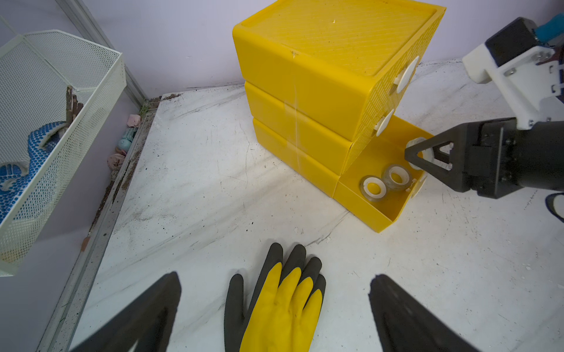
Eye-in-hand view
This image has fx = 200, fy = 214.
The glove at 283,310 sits 213 mm from the gripper's fingertips.
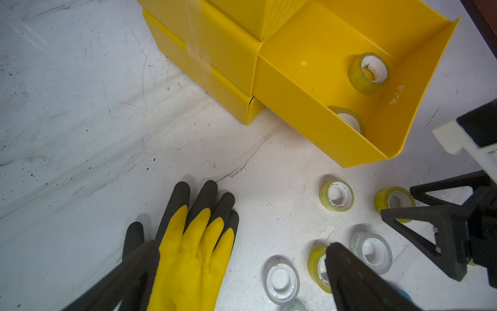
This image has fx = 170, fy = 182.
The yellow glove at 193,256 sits 146 mm from the gripper's fingertips.
